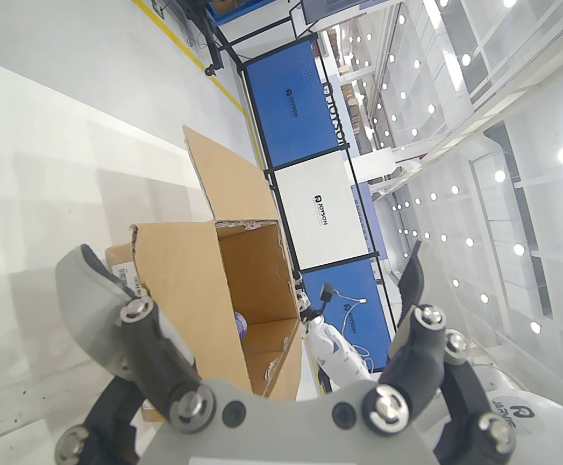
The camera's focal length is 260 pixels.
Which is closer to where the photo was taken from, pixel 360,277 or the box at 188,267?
box at 188,267
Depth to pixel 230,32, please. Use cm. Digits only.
287.4
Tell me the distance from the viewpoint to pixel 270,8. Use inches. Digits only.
103.3
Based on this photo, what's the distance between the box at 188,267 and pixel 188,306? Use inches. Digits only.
1.3
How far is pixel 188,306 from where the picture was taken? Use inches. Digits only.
8.5
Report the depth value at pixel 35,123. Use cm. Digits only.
28.5
